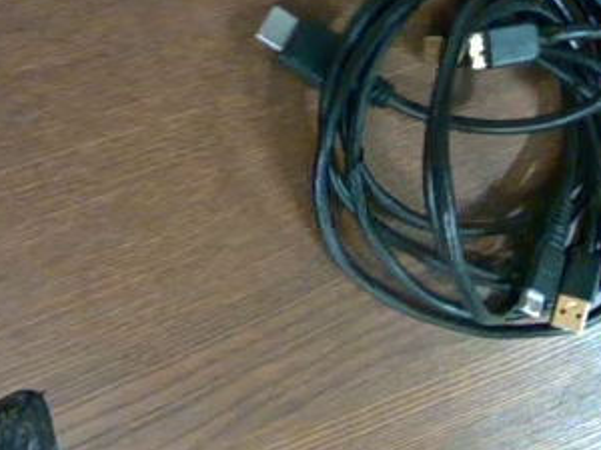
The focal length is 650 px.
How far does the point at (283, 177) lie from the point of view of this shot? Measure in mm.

238 mm

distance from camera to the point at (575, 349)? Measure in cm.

25.6 cm

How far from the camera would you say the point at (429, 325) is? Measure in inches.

9.8 in

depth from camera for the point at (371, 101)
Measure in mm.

229 mm

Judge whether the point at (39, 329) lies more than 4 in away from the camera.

Yes

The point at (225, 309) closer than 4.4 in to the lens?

No

